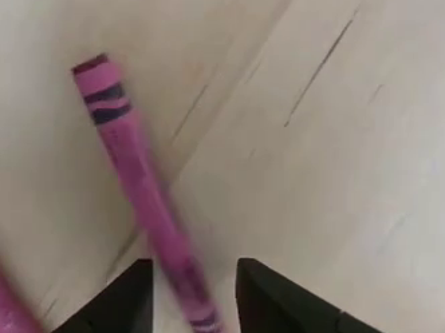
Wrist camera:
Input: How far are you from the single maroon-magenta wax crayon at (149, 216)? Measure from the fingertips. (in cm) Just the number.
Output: 2.0
